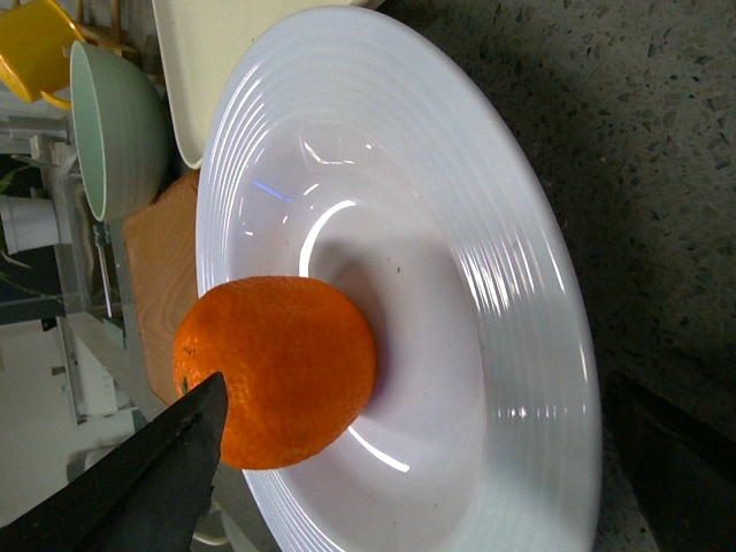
Q: Can you tell how far the spot at pixel (x=505, y=355) is from the camera? [meters]
A: 0.10 m.
Q: Is the spot at pixel (x=242, y=359) more remote from the camera than the spot at pixel (x=533, y=338)?
A: Yes.
Q: How far from the camera would you say the spot at pixel (x=327, y=56) is? [meters]
A: 0.13 m.
Q: How much distance separates the camera from the spot at pixel (x=443, y=146)? [meters]
A: 0.10 m.
Q: Which is nearest the camera out of the spot at pixel (x=280, y=227) and the spot at pixel (x=535, y=246)?
A: The spot at pixel (x=535, y=246).
